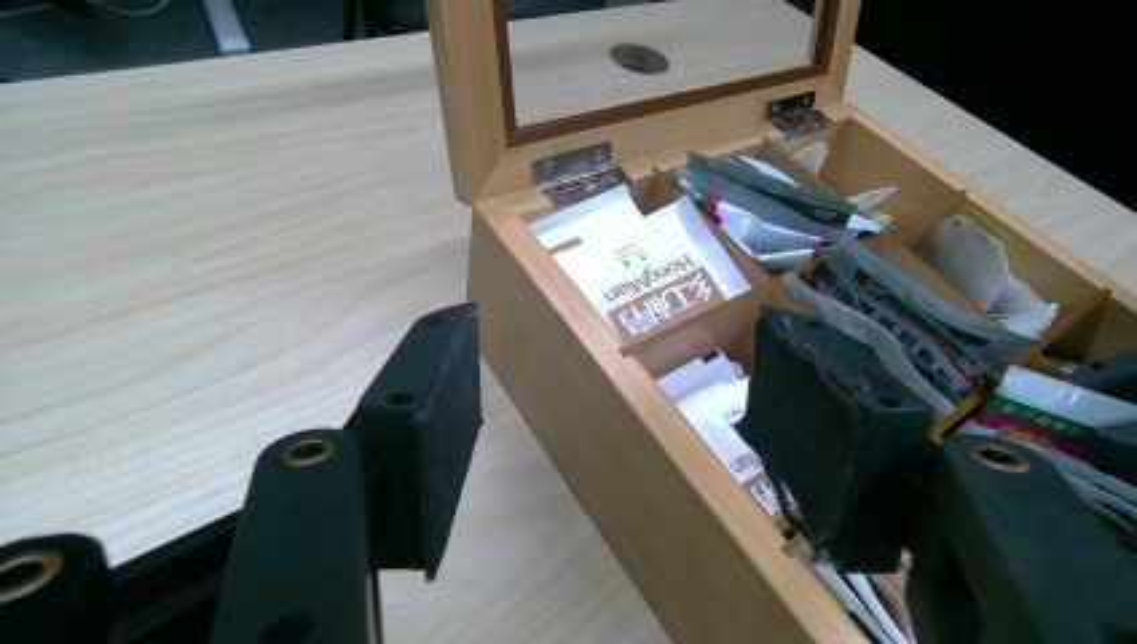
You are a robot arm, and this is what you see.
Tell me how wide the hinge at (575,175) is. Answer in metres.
0.019
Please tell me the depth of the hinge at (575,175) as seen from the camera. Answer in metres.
0.231
